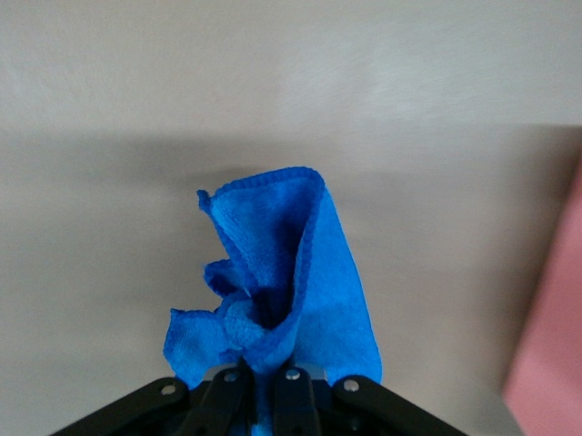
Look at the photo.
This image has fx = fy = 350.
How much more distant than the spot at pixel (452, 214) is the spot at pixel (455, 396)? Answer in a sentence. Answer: Behind the spot at pixel (452, 214), at a greater camera distance, sits the spot at pixel (455, 396), by 4.0 centimetres.
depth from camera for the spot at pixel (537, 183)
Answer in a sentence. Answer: The spot at pixel (537, 183) has a depth from the camera of 23.2 centimetres.
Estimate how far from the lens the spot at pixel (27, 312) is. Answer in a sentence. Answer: The depth of the spot at pixel (27, 312) is 25.5 centimetres.
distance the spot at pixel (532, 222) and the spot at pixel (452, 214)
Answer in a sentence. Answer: The spot at pixel (532, 222) and the spot at pixel (452, 214) sit about 5.6 centimetres from each other.
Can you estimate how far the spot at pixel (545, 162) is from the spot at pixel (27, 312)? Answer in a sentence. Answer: A straight line from the spot at pixel (27, 312) to the spot at pixel (545, 162) would be 37.6 centimetres long.
